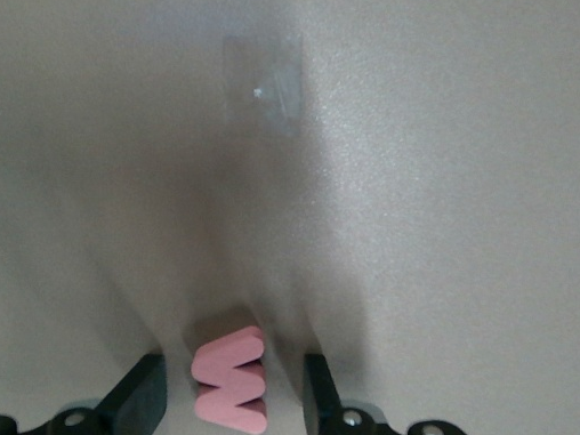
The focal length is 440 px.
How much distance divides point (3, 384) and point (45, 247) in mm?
53

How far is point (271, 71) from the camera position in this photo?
0.136 m

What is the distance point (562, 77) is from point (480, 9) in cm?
3.5

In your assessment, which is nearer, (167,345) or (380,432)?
(380,432)

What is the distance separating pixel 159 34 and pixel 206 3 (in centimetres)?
1.7

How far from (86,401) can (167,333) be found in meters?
0.039

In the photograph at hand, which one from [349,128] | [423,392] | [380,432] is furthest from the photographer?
[423,392]

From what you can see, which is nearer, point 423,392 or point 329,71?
point 329,71

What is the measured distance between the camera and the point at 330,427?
0.111 meters

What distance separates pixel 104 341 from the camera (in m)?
0.148

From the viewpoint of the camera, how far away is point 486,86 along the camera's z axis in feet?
0.472

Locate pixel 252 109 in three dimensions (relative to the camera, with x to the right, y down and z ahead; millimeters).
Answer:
(-12, -34, 138)

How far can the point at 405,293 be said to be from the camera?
0.155 m

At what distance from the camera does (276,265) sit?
5.84 inches

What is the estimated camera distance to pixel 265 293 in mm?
150

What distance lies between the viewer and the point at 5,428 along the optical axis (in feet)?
0.336

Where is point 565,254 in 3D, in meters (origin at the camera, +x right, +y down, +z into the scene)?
(0.095, 0.013, 0.157)

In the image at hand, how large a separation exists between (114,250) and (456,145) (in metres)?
0.117

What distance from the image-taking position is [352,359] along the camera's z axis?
0.157m

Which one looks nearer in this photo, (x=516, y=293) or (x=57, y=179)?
(x=57, y=179)

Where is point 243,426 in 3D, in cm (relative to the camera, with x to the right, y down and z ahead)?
(-1.6, 7.2, 15.1)

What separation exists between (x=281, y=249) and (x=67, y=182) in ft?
0.237

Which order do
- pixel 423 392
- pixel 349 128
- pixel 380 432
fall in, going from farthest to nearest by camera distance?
pixel 423 392 → pixel 349 128 → pixel 380 432
